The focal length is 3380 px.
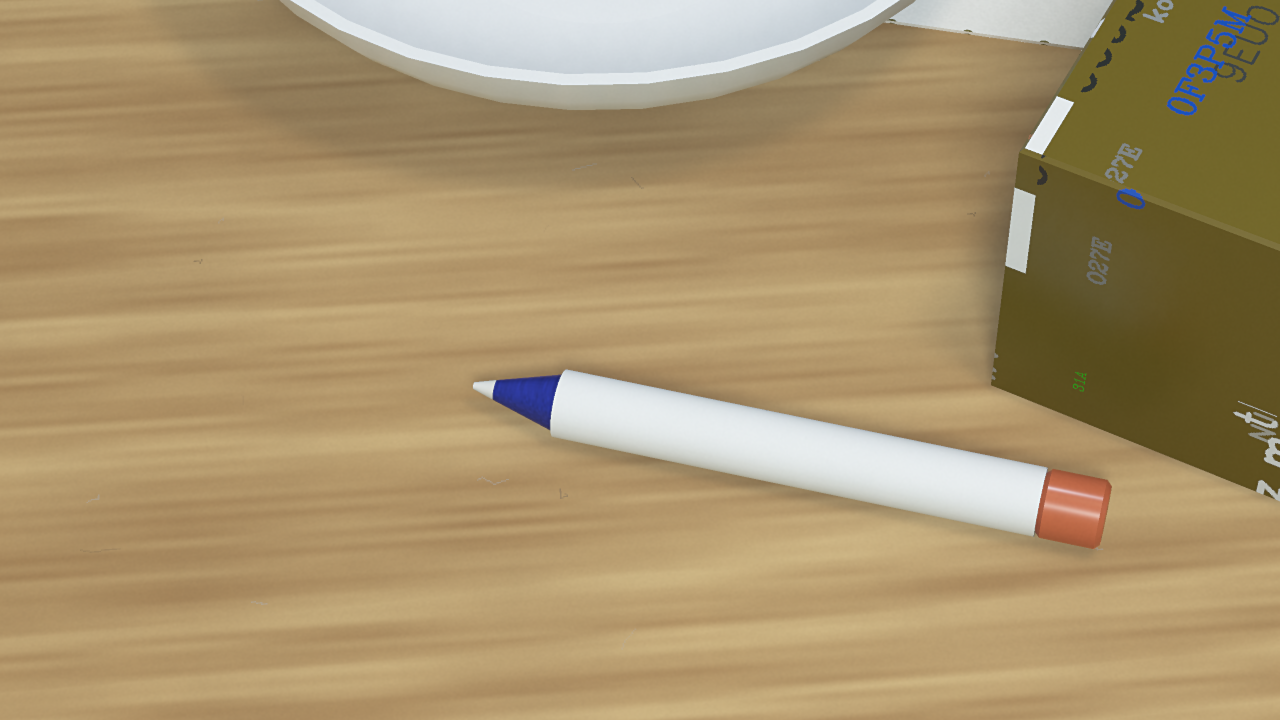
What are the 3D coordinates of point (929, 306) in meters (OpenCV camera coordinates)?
(0.059, -0.011, 0.690)

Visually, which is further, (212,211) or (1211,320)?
(212,211)

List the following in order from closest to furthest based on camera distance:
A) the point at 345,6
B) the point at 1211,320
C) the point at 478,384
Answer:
the point at 1211,320 → the point at 478,384 → the point at 345,6

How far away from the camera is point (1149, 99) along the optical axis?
0.627 metres

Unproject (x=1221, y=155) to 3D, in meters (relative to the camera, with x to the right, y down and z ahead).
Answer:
(0.106, -0.037, 0.618)

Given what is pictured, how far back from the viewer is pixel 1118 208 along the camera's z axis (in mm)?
618

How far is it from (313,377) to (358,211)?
0.146ft

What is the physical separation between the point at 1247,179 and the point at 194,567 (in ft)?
0.696

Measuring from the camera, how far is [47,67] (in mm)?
733

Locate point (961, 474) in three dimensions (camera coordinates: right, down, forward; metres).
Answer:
(0.061, 0.022, 0.647)

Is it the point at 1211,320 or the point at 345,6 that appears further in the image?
the point at 345,6

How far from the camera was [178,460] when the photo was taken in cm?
66.7

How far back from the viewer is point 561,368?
680mm

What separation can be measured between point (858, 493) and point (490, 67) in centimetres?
11.2

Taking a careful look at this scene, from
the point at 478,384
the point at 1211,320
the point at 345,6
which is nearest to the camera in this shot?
the point at 1211,320

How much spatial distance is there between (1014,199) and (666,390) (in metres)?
0.080

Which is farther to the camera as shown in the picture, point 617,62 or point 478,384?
point 617,62

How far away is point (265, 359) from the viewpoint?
68.2cm

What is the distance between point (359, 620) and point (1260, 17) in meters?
0.205

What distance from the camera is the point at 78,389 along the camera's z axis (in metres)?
0.678

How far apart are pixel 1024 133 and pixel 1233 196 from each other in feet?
0.365

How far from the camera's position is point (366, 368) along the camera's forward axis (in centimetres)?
68.1

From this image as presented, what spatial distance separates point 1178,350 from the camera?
2.096 feet
